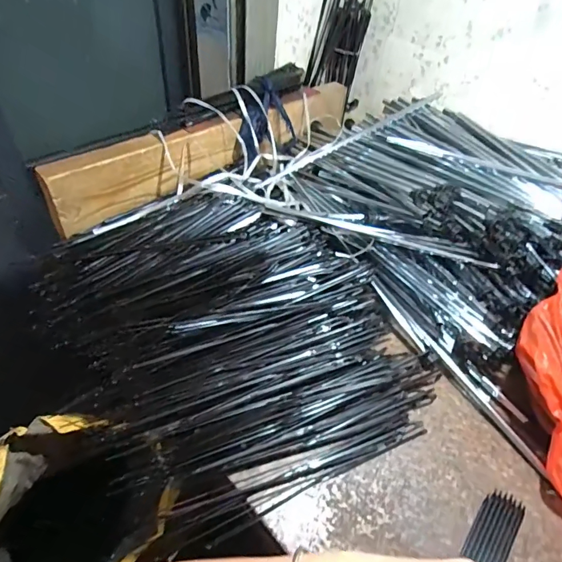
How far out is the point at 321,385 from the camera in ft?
1.542

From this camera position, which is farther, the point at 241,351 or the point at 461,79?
the point at 461,79

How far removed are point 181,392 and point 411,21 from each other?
732 millimetres

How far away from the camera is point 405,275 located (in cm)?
58.1

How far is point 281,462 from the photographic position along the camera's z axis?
1.410 feet

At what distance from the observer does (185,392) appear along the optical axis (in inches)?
17.75

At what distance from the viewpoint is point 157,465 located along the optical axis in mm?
412

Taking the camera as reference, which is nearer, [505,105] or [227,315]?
[227,315]

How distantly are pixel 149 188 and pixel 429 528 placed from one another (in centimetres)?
55.7

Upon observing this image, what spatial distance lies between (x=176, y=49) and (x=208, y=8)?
0.431 ft

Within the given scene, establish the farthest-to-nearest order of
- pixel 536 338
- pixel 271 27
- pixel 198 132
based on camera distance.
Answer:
pixel 271 27
pixel 198 132
pixel 536 338

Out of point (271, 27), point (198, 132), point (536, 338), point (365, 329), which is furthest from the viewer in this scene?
point (271, 27)

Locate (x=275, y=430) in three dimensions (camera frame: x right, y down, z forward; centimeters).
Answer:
(-0.6, 15.9, 44.5)

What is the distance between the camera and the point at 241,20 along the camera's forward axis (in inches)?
26.28

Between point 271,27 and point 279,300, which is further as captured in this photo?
point 271,27

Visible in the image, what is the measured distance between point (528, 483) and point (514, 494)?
0.023m

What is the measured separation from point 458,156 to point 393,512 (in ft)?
1.727

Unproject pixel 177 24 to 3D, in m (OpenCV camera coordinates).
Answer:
(-0.216, -0.536, 0.874)

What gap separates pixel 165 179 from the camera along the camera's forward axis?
0.646 meters

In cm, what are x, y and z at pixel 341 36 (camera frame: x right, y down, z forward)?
(11.5, -46.2, 79.3)

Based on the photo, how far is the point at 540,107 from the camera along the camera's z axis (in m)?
0.663

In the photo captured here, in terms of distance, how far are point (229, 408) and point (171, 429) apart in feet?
0.208

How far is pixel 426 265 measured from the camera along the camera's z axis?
1.905 ft
